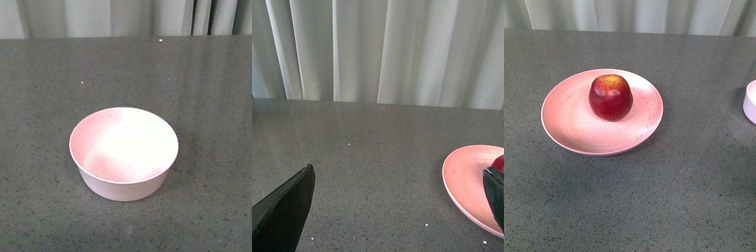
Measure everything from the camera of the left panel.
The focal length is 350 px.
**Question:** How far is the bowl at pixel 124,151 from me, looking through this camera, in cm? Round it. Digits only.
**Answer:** 43

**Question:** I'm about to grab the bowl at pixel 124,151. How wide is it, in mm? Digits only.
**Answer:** 118

